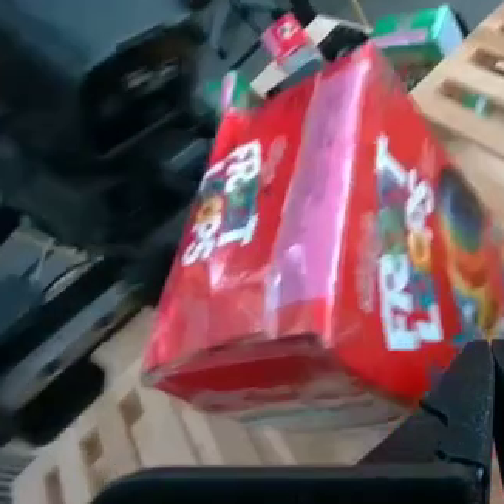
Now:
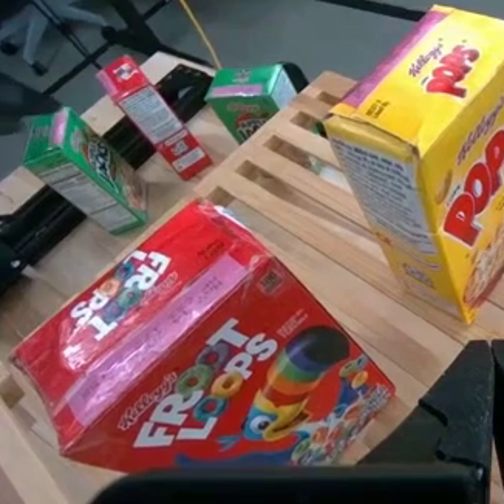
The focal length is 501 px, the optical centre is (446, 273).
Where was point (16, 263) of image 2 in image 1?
hidden
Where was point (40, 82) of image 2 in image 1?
[223, 64]
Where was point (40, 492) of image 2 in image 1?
hidden
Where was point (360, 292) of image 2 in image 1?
out of view
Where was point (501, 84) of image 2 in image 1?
out of view
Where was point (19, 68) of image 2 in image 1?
[207, 53]
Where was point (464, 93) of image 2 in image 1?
out of view
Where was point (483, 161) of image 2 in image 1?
out of view
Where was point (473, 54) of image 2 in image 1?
out of view
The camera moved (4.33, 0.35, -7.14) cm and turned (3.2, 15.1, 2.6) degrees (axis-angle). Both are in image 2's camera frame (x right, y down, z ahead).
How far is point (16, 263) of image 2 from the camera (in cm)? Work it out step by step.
In image 1: hidden, so can't triangulate
Depth by eye ≈ 56.6 cm
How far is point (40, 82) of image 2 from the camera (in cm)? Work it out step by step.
In image 1: (223, 64)
Lens distortion: too large to triangulate
Depth by eye ≈ 239.6 cm
